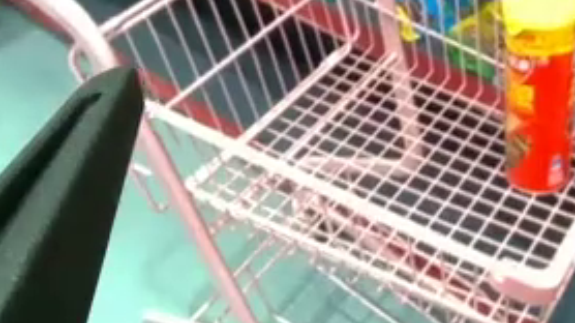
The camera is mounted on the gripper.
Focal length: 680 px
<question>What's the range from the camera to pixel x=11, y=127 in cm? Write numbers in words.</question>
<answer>One hundred sixty-nine centimetres.</answer>
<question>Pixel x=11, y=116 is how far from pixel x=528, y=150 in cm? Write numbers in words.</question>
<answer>One hundred forty-one centimetres.</answer>
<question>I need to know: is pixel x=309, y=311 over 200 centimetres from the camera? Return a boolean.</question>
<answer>False</answer>
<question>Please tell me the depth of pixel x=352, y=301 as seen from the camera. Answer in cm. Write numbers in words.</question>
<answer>One hundred twenty-three centimetres.</answer>
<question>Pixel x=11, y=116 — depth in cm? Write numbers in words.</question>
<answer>One hundred seventy-one centimetres.</answer>
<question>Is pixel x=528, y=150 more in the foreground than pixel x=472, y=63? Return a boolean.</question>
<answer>True</answer>
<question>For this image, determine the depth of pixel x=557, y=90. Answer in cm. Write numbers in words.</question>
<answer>Fifty-seven centimetres.</answer>
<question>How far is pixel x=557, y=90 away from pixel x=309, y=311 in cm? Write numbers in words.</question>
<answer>Seventy-seven centimetres.</answer>
